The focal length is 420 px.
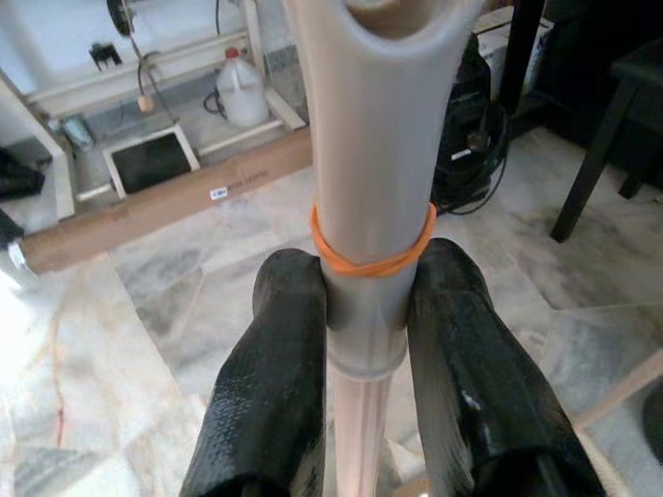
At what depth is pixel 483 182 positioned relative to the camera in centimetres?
103.8

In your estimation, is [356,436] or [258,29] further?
[258,29]

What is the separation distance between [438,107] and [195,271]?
109.6cm

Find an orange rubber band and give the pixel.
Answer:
(370, 270)

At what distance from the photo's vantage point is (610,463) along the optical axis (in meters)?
0.741

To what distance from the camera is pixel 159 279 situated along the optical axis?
1.089 meters

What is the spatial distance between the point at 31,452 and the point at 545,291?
1142mm

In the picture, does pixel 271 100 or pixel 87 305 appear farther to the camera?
pixel 271 100

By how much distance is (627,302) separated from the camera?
923 mm

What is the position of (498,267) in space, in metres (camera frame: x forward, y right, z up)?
(1.006, 0.393, -0.048)

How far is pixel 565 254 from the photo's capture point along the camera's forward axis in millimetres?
1013

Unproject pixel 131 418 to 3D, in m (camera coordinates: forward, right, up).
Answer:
(0.869, -0.424, -0.357)

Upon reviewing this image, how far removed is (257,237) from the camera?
1.146 meters

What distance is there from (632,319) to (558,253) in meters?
0.207

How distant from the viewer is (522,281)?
3.206 ft

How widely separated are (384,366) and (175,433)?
0.878 meters

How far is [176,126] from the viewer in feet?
4.276

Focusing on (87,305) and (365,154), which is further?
(87,305)
